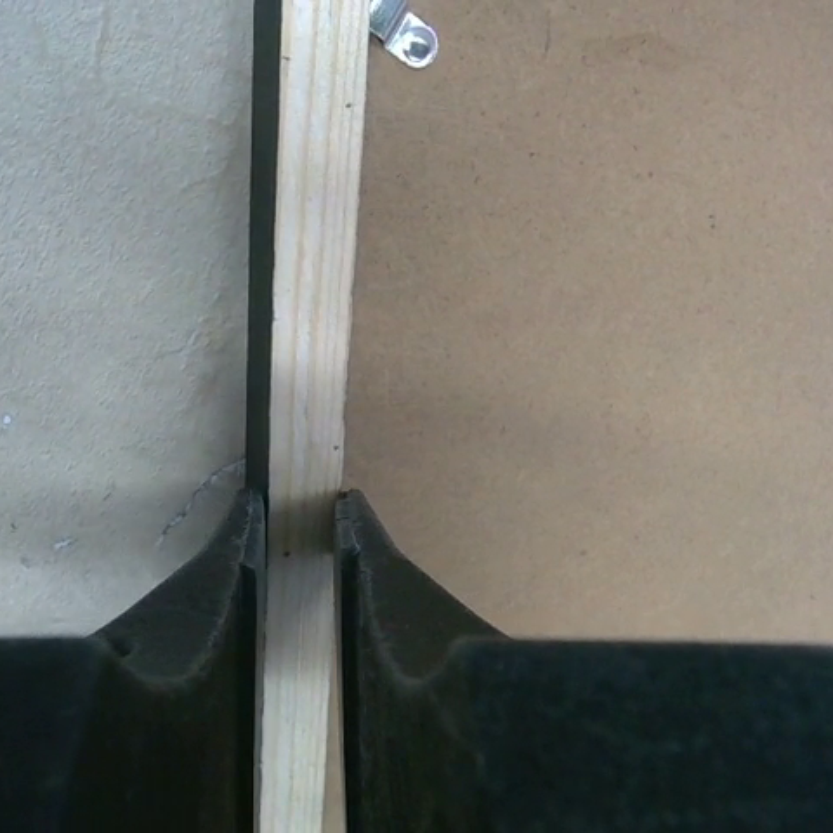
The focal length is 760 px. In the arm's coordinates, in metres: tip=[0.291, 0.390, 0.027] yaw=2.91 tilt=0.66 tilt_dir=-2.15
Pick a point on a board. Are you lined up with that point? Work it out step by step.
Board: at (688, 347)
Going straight down, the gripper lands at: (300, 506)
Offset right in the image ≈ 0.097 m
Offset up in the image ≈ 0.025 m
Image right, in the arm's axes = (cos(yaw), sin(yaw)) = (cos(2.91), sin(2.91)) = (-0.973, 0.230)
Image up, in the arm's axes = (-sin(yaw), cos(yaw)) = (-0.230, -0.973)
Move = offset right × image right + offset up × image up = 0.097 × (-0.973, 0.230) + 0.025 × (-0.230, -0.973) = (-0.100, -0.002) m
Target = tip + move = (0.291, 0.390) + (-0.100, -0.002) = (0.191, 0.388) m
Distance to move = √((-0.100)² + (-0.002)²) = 0.100 m
Lined up (within 0.02 m)? 0.100 ≥ 0.02, so no
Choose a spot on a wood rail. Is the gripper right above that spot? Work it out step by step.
Wood rail: at (314, 259)
Going straight down, the gripper lands at: (300, 506)
Offset right in the image ≈ 0.002 m
Offset up in the image ≈ 0.047 m
Image right, in the arm's axes = (cos(yaw), sin(yaw)) = (cos(2.91), sin(2.91)) = (-0.973, 0.230)
Image up, in the arm's axes = (-sin(yaw), cos(yaw)) = (-0.230, -0.973)
Move = offset right × image right + offset up × image up = 0.002 × (-0.973, 0.230) + 0.047 × (-0.230, -0.973) = (-0.013, -0.045) m
Target = tip + move = (0.291, 0.390) + (-0.013, -0.045) = (0.278, 0.345) m
Distance to move = √((-0.013)² + (-0.045)²) = 0.047 m
Lined up (within 0.02 m)? 0.047 ≥ 0.02, so no
